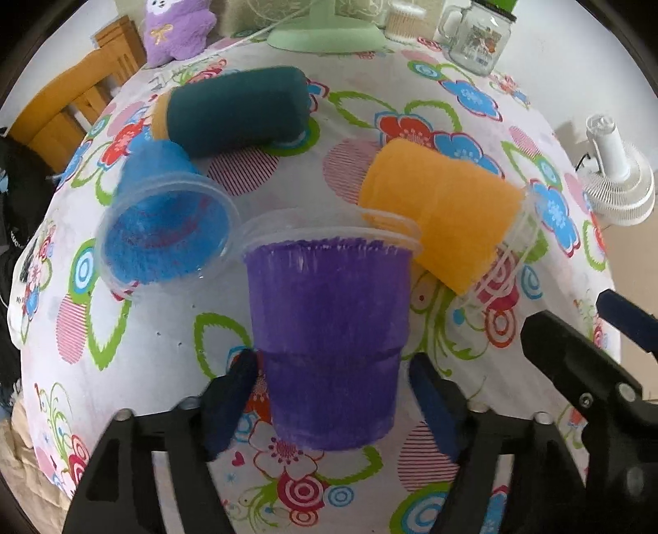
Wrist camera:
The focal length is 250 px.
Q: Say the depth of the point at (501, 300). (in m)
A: approximately 0.145 meters
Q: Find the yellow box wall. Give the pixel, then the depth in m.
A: I can't tell, because I don't see any yellow box wall.
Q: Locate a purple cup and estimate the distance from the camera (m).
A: (329, 328), 0.081 meters
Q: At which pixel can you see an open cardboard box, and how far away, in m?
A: The camera can't see the open cardboard box from here.
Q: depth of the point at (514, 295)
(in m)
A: approximately 0.146 meters
